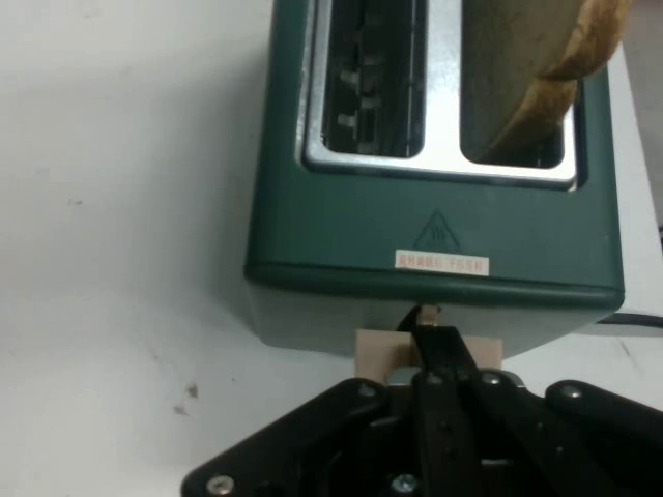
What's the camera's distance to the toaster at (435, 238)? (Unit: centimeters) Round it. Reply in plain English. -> The estimated depth of the toaster at (435, 238) from the camera is 21 cm.
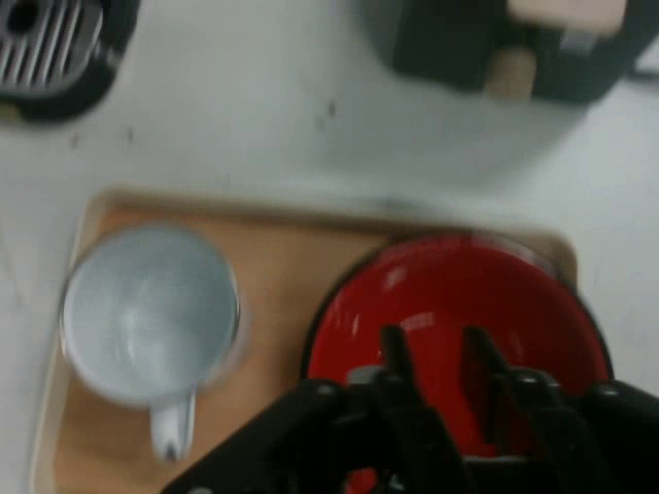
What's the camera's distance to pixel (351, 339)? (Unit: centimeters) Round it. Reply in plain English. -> The estimated depth of pixel (351, 339) from the camera is 35 cm.
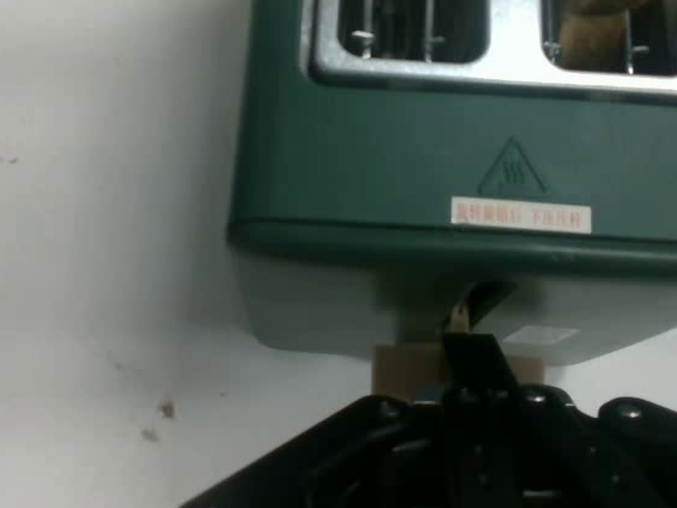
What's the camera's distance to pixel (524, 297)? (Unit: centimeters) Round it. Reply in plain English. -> The estimated depth of pixel (524, 297) from the camera is 19 cm.
